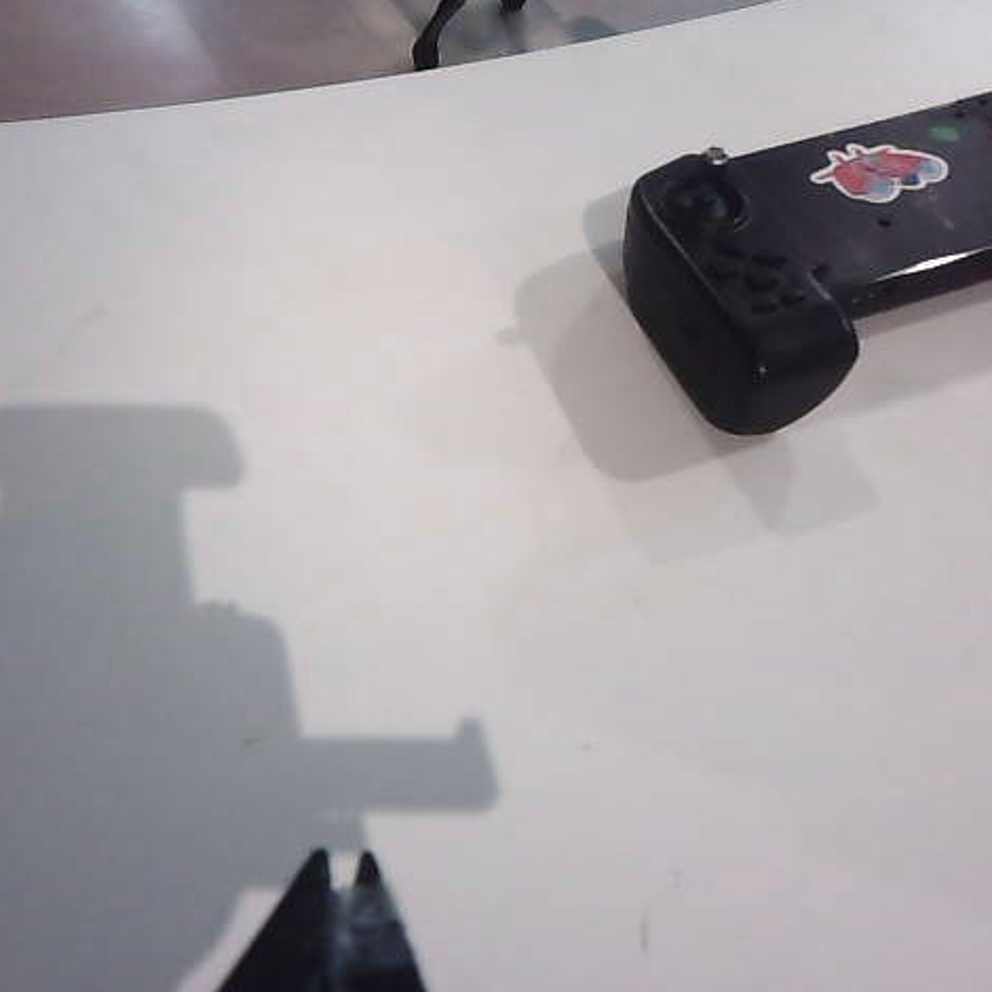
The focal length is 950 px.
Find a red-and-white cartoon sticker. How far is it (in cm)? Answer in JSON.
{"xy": [866, 174], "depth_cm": 35.8}
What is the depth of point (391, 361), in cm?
35.1
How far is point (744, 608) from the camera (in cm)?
29.0
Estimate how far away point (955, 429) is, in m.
0.326
